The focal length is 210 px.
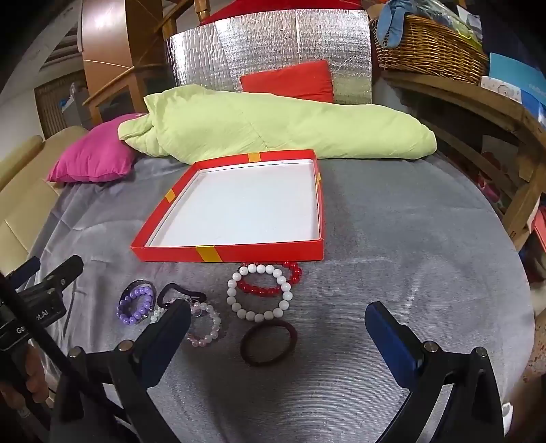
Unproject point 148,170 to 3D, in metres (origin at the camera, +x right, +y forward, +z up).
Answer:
(-0.397, 0.538, 0.217)

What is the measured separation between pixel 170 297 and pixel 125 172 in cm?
49.7

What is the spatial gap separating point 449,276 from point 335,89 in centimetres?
92.8

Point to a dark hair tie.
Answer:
[268,342]

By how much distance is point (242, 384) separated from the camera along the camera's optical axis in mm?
151

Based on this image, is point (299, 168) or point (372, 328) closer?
point (372, 328)

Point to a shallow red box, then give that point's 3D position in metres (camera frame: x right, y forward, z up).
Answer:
(177,254), at (-0.127, 0.249, -0.018)

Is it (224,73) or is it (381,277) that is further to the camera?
(224,73)

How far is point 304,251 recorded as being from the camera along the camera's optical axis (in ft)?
0.727

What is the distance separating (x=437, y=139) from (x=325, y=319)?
929 mm

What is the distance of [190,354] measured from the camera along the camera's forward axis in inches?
6.80

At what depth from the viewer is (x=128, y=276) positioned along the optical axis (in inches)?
9.94

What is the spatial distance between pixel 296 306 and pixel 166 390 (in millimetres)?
161

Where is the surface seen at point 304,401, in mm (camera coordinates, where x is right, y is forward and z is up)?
(23, 135, -133)

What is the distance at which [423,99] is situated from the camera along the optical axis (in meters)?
0.665

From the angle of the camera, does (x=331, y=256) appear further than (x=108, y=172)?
No

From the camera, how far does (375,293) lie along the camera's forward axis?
19.4 centimetres

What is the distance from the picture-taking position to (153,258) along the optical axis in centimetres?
25.9

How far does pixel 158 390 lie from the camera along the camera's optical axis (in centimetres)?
14.4
